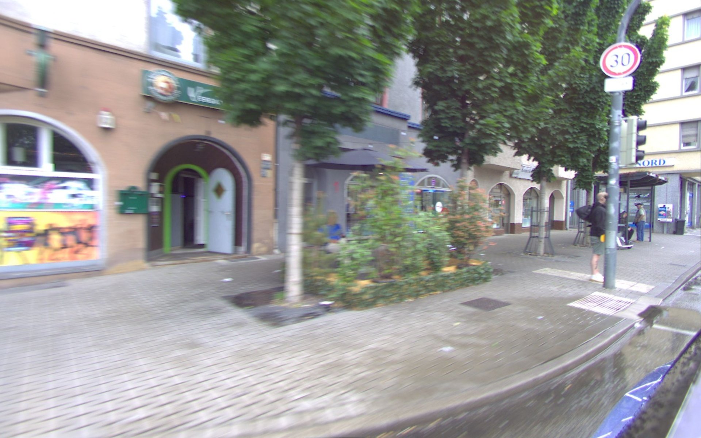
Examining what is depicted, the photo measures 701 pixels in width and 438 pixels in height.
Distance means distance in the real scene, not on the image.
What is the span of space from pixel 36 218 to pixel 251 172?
427 centimetres

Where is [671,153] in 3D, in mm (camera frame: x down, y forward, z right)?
(-3610, 22190, 19963)

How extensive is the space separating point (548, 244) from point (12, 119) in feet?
50.6

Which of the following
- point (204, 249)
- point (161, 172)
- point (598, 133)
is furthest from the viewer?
point (598, 133)

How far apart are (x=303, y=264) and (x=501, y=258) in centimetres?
607

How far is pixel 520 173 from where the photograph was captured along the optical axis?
18.5m

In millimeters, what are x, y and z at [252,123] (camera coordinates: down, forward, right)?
(-1302, 5368, -1377)

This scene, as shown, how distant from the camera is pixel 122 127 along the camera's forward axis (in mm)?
7294

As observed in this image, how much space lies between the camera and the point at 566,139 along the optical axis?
11.3m

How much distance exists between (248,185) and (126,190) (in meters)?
2.73

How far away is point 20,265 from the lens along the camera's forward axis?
653 cm

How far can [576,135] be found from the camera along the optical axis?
10.1m

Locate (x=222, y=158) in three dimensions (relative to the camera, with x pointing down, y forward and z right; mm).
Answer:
(-1360, 9110, -3093)

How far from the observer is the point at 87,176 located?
717 centimetres

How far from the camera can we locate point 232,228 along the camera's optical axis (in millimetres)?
8945

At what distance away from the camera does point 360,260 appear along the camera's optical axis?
5438mm

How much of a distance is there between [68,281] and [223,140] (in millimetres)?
4129

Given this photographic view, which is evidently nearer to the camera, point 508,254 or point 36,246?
point 36,246

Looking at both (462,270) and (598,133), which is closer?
(462,270)

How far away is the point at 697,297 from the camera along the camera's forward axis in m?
6.43

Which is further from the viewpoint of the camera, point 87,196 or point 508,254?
point 508,254

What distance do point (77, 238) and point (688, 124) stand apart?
30.2 m

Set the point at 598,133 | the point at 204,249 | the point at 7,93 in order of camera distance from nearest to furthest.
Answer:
the point at 7,93 → the point at 204,249 → the point at 598,133
